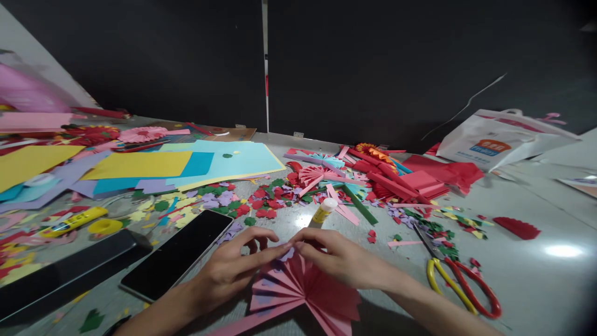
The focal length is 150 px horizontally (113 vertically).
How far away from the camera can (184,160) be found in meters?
0.462

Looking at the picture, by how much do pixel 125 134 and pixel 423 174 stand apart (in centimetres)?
114.6

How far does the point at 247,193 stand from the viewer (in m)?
0.400

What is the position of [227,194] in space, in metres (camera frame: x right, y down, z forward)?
(-0.190, 0.094, 0.381)

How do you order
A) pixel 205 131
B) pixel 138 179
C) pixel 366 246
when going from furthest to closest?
pixel 205 131
pixel 138 179
pixel 366 246

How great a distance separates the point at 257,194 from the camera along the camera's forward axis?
38.5 cm

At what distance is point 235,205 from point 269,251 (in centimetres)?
20.4

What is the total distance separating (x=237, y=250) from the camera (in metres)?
0.198

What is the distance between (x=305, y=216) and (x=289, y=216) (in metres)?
0.039

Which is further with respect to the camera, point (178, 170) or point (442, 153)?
point (442, 153)

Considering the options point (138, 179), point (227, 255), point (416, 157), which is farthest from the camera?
point (416, 157)

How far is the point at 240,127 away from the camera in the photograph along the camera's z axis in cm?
69.9

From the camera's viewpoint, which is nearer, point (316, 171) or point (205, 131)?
point (316, 171)

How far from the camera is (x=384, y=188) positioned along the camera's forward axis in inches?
17.54

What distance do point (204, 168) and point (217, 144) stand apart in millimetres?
177

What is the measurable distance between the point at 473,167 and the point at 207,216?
1083mm

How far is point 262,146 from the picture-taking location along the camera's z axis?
59.6cm

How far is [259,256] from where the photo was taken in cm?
19.3

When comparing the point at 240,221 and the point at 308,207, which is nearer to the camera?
the point at 240,221

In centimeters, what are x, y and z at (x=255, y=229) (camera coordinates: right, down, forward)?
(-6.6, 11.9, 21.1)

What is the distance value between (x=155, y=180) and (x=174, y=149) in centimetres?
18.3

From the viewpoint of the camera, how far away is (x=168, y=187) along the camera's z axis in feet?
1.240

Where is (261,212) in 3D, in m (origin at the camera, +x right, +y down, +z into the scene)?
(-0.095, 0.144, 0.354)
